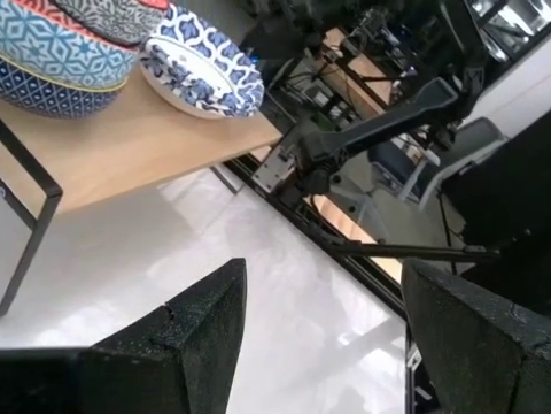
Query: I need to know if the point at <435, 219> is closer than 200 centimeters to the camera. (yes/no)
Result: No
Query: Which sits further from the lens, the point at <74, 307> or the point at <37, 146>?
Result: The point at <74, 307>
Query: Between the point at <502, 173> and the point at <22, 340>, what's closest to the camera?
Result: The point at <22, 340>
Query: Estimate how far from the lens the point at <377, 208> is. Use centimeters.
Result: 303.2 centimeters
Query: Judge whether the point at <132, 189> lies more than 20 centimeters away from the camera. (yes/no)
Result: Yes
